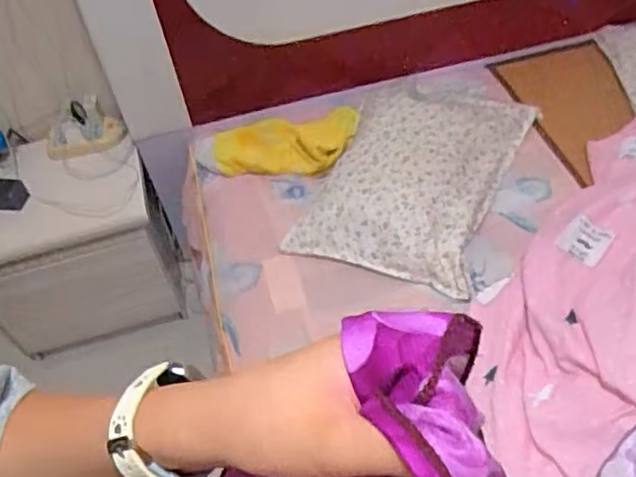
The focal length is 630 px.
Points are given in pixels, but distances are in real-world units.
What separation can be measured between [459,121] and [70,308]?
37.00 inches

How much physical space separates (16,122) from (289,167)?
2.041 ft

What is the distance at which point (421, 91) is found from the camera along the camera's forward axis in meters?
1.347

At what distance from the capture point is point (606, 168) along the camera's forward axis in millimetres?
1166

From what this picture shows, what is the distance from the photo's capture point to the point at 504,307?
102.4 cm

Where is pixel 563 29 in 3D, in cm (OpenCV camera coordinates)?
(56.5, -48.1, 145.5)

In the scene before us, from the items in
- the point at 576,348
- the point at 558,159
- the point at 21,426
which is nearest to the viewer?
the point at 21,426

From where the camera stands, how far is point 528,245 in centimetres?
114.0

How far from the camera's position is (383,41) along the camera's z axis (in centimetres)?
135.0

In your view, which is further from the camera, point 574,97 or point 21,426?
point 574,97

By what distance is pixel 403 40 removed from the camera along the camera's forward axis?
1.362 meters

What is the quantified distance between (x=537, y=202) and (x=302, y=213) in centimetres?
45.0

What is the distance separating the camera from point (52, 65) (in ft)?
4.645

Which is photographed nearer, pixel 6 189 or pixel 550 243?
pixel 550 243

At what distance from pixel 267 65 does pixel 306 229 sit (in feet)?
1.464

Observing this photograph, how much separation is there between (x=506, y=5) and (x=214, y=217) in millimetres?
759

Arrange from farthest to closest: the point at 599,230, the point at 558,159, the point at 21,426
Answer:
the point at 558,159 > the point at 599,230 > the point at 21,426

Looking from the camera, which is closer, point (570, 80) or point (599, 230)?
point (599, 230)

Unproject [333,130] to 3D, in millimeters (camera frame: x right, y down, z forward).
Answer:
(31, -220, 1292)

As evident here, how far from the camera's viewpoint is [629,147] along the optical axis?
116.4 centimetres

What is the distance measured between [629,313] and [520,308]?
0.155 metres

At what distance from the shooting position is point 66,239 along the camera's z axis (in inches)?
53.53

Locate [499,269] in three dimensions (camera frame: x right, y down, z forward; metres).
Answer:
(0.328, 0.056, 1.144)
